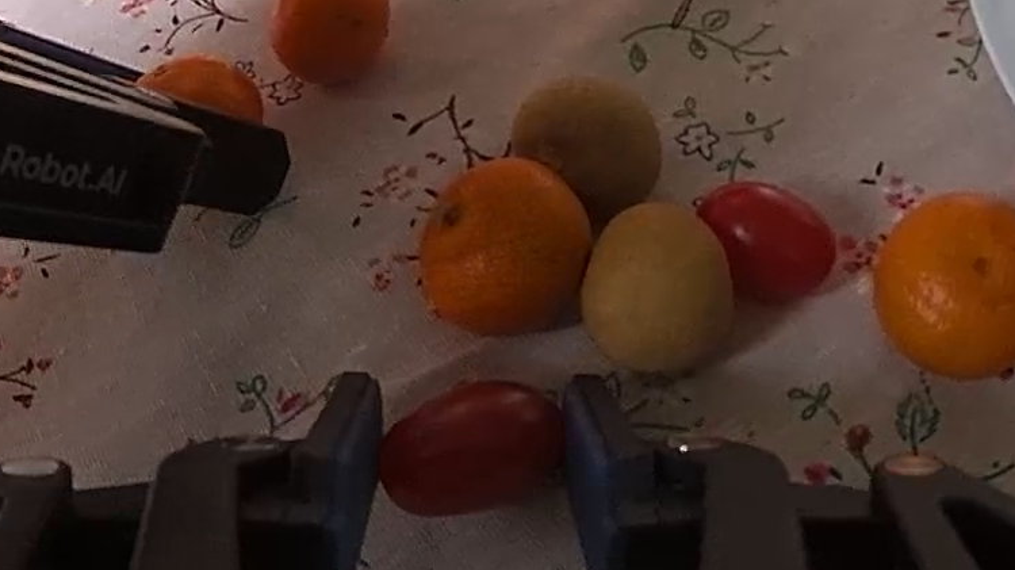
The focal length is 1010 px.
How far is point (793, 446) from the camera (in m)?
0.163
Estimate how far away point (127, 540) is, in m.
0.086
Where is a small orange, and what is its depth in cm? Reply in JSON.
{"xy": [964, 268], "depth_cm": 15.3}
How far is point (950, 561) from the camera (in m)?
0.068
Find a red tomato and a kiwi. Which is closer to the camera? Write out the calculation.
Red tomato: pixel (482, 446), depth ≈ 14.4 cm
Kiwi: pixel (588, 127), depth ≈ 18.9 cm
Compare the depths: 14.4 < 18.9
Answer: red tomato
